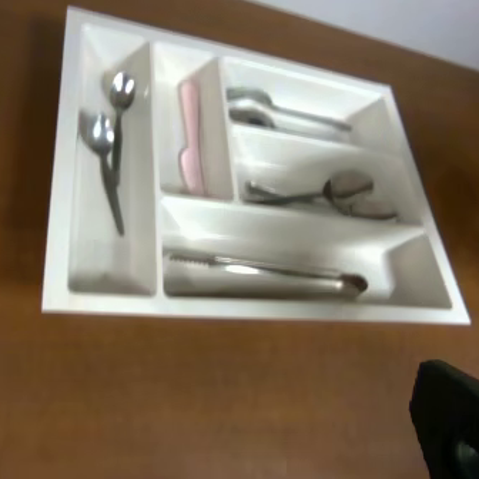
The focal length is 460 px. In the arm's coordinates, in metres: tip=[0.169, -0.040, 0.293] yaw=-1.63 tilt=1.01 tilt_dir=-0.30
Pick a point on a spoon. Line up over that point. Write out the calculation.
Spoon: pixel (99, 136)
Spot straight below the gripper: (51, 453)
Error right in the picture ≈ 0.000 m
Error up in the picture ≈ 0.286 m
Picture right, in the arm's axes = (cos(yaw), sin(yaw)) = (cos(-1.63), sin(-1.63)) = (-0.059, -0.998)
Picture up, in the arm's axes = (-sin(yaw), cos(yaw)) = (0.998, -0.059)
Move = error right × picture right + error up × picture up = 0.000 × (-0.059, -0.998) + 0.286 × (0.998, -0.059) = (0.285, -0.017) m
New position = tip + move = (0.169, -0.040) + (0.285, -0.017) = (0.454, -0.057) m
Distance to move = √(0.285² + (-0.017)²) = 0.286 m
Lined up to begin with (within 0.02 m)? 0.286 ≥ 0.02, so no
